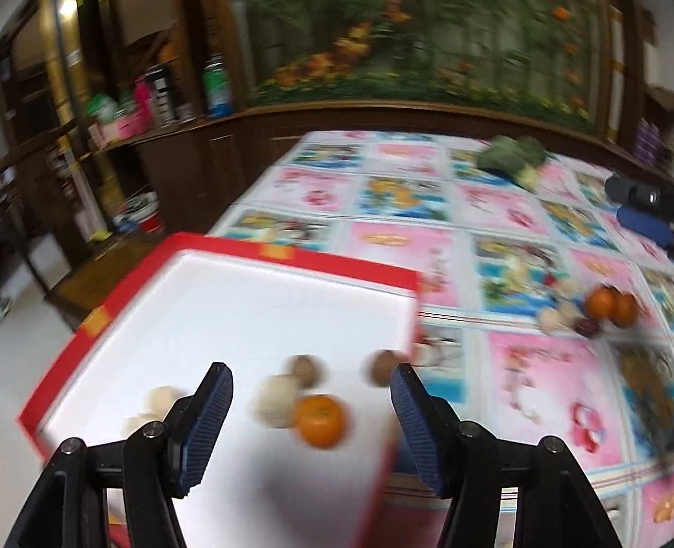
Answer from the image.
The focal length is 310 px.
Which is closer to where the photo was taken from, the green leafy vegetable at (512, 155) or the spot at pixel (536, 116)? Format: JSON
Answer:
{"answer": "green leafy vegetable at (512, 155)"}
Does the camera see the spot at pixel (289, 90) at a greater distance than the spot at pixel (130, 248)? Format: JSON
Answer:
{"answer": true}
Would you say the spot at pixel (132, 53) sits under 96 in away from the camera? Format: JSON
Answer:
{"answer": true}
Of the spot at pixel (341, 71) and the spot at pixel (137, 72), which one is farther from the camera? Format: JSON
Answer:
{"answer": "spot at pixel (137, 72)"}
If you measured straight from the green leafy vegetable at (512, 155) to the spot at pixel (478, 454) with a ruler, what would you get, in inches? Round it. Format: JSON
Answer:
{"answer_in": 21}
Could you work out the distance between the spot at pixel (289, 90) and the spot at pixel (341, 71), in inches? Round it. Format: JSON
Answer:
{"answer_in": 10}
